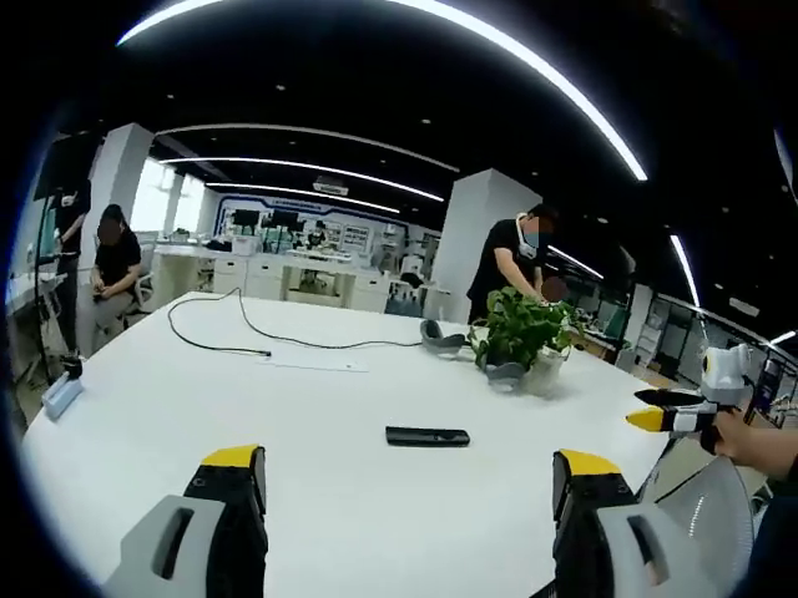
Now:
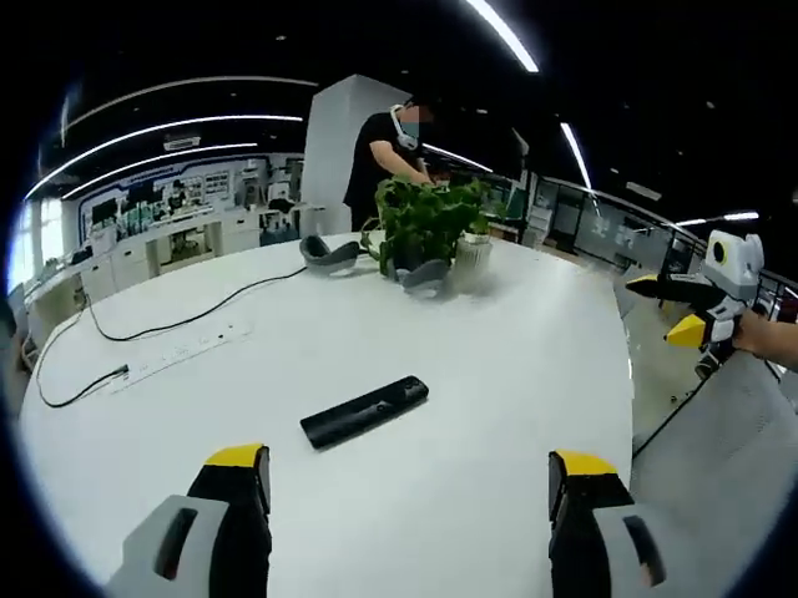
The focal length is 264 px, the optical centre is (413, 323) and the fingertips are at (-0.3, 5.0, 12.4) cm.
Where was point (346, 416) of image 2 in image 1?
[414, 434]
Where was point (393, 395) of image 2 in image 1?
[447, 435]
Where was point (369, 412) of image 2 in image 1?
[428, 438]
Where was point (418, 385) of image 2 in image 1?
[465, 436]
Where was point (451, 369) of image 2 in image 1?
[499, 439]
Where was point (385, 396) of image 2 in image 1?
[442, 434]
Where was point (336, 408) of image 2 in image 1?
[410, 428]
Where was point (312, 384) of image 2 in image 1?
[400, 414]
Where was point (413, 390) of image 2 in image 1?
[461, 438]
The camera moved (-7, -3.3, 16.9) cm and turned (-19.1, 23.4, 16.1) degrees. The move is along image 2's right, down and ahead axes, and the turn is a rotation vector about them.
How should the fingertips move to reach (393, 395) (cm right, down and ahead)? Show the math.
In image 1: (447, 435)
Lens distortion: too large to triangulate
Depth: about 28.7 cm
Right of the camera: about -2.2 cm
Down from the camera: about 8.0 cm
Offset = (right, down, depth) - fingertips = (-2.2, 8.0, 28.7) - (-0.3, 5.0, 12.4) = (-1.9, 3.0, 16.3) cm
Between the fingers? no
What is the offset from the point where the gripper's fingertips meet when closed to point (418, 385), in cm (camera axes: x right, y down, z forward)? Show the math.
In image 1: (465, 436)
Lens distortion: too large to triangulate
Depth: about 30.6 cm
Right of the camera = (x - centre x) * depth / focal length = (418 - 413) * 30.6 / 264 = 0.6 cm
Down from the camera = (y - centre y) * depth / focal length = (385 - 323) * 30.6 / 264 = 7.2 cm
Offset = (right, down, depth) - fingertips = (0.6, 7.2, 30.6) - (-0.3, 5.0, 12.4) = (0.9, 2.2, 18.2) cm
Between the fingers? no
